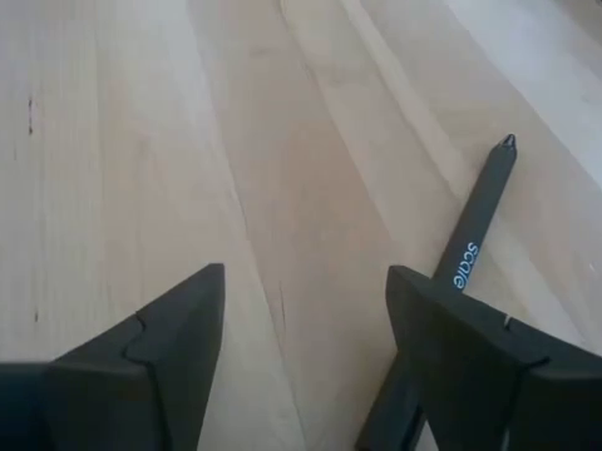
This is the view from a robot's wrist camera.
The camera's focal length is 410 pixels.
Tell the distance of the fingers tips to the black pen seen at (473, 244). I need it in millimetres. A rough figure will do.
Approximately 66 millimeters.
